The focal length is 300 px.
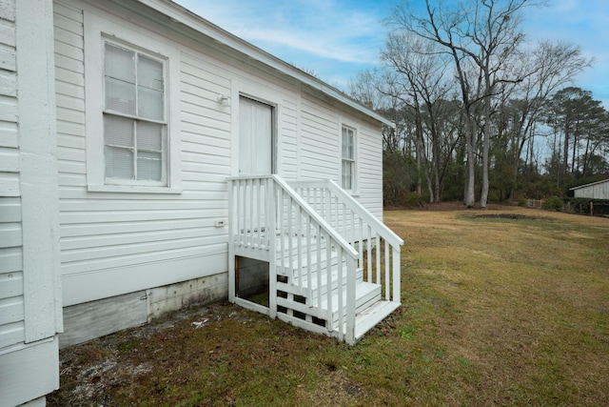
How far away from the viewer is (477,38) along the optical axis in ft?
71.1

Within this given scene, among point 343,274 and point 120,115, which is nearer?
point 120,115

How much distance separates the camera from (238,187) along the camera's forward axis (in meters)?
3.92

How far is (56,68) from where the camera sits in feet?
8.84

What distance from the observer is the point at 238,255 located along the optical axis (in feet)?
13.2

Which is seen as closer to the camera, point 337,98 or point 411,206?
point 337,98

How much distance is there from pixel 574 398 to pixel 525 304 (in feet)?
6.89

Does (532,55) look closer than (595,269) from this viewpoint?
No

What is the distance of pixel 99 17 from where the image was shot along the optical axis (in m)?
2.95

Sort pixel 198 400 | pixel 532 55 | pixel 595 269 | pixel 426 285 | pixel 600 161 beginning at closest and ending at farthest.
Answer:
pixel 198 400
pixel 426 285
pixel 595 269
pixel 532 55
pixel 600 161

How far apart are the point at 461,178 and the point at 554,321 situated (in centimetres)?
2857

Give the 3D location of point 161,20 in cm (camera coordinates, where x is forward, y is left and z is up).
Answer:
(341, 164, 210)

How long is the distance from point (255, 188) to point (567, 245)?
9.20 meters

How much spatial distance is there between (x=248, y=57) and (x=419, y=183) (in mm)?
27012

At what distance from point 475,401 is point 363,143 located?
20.7 ft

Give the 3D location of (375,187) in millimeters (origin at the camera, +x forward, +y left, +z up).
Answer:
(8273, -1975, 451)

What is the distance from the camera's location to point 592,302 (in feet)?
13.4

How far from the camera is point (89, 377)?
236cm

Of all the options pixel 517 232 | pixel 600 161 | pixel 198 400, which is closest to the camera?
pixel 198 400

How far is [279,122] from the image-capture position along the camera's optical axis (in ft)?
16.6

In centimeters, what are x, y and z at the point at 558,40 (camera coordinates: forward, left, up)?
(2319, -1980, 1270)

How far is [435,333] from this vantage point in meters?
3.15

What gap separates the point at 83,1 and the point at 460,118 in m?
31.3
